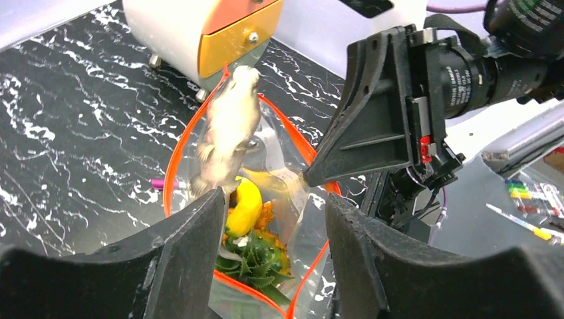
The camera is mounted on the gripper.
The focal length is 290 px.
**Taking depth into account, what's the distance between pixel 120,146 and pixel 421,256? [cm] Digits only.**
50.0

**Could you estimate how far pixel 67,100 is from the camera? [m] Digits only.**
0.488

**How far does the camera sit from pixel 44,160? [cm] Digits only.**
42.3

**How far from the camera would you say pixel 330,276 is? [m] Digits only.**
0.457

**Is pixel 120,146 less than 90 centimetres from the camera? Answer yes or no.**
yes

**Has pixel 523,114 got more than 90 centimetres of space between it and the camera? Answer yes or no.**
no

